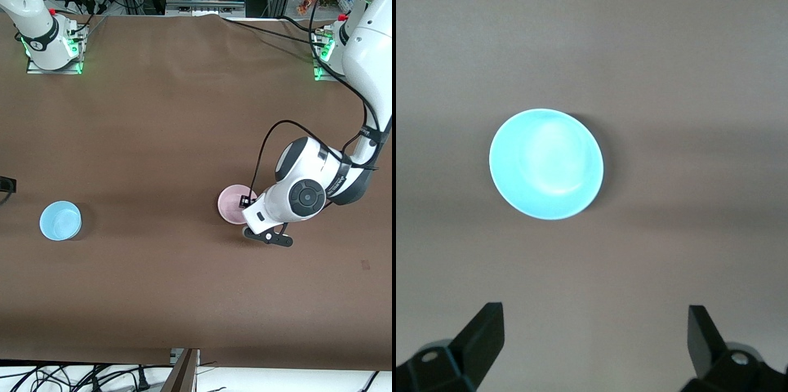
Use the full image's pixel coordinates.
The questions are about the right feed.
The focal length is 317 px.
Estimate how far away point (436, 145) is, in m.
0.37
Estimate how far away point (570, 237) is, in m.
0.41
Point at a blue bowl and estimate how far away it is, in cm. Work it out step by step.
Pixel: (546, 163)
Edges: (546, 109), (546, 219)
Size in the image = 219 - 109 = 110 px
True size ≈ 12.0 cm
Depth = focal length * true size / size in the image = 317 * 12.0 / 110 = 34.6 cm
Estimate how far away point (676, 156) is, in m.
0.37
